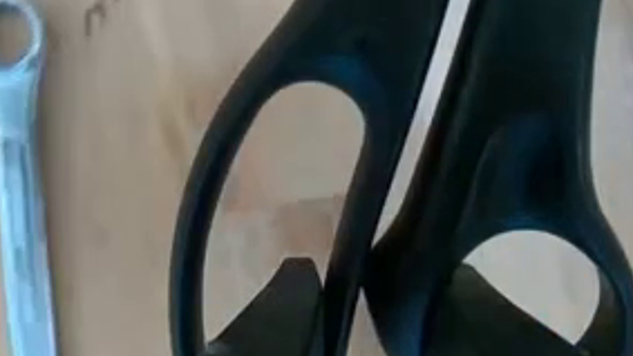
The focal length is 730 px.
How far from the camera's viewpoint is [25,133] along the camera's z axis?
17.5 centimetres

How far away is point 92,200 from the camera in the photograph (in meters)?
0.181

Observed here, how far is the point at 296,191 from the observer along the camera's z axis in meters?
0.179

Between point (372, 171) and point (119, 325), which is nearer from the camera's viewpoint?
point (372, 171)

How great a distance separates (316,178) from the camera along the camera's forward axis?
0.179 metres

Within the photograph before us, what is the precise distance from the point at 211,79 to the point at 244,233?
1.53 inches

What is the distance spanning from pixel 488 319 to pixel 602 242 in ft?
0.076

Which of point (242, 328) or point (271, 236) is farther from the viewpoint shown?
point (271, 236)

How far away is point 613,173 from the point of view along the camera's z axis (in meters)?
0.176

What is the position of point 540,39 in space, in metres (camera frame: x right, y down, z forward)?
(0.025, -0.016, 0.083)

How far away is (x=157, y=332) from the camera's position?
184mm

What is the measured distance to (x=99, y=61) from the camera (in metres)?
0.178

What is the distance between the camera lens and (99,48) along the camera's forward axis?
17.8cm

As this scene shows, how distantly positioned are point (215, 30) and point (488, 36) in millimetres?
106

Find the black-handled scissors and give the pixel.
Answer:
(446, 106)

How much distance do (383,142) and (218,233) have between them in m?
0.101

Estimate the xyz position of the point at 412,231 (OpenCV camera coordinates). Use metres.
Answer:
(0.012, 0.007, 0.092)
